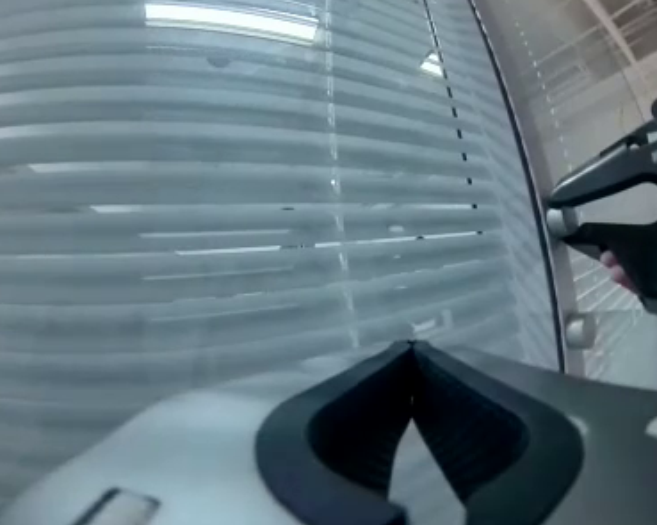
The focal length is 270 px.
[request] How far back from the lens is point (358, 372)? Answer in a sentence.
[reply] From the lens, point (358, 372) is about 7.2 centimeters away.
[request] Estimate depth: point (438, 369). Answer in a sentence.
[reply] The distance between the lens and point (438, 369) is 6.8 centimeters.
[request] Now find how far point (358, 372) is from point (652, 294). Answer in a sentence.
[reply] In the real scene, point (652, 294) and point (358, 372) are separated by 17.2 centimeters, point to point.
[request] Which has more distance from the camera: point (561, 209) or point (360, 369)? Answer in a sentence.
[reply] In terms of distance to the camera, between point (360, 369) and point (561, 209) the larger belongs to point (561, 209).
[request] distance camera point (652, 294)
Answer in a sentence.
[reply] The z-distance from the camera to point (652, 294) is 8.3 centimeters.
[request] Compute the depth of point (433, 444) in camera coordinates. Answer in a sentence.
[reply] The distance from the camera to point (433, 444) comes out to 7.6 centimeters.
